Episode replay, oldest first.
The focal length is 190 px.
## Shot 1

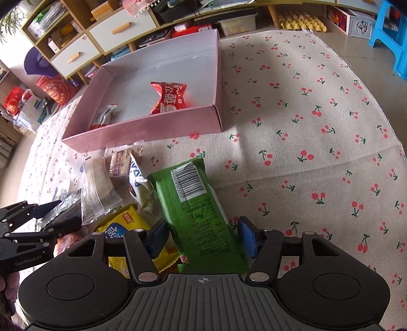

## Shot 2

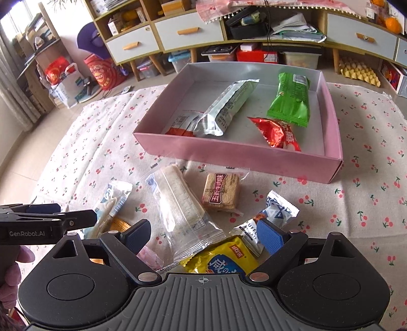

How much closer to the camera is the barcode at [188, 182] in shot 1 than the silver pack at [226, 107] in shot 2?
3.8 inches
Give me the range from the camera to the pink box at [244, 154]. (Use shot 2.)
7.8 inches
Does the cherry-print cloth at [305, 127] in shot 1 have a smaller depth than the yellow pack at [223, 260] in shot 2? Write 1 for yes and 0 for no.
0
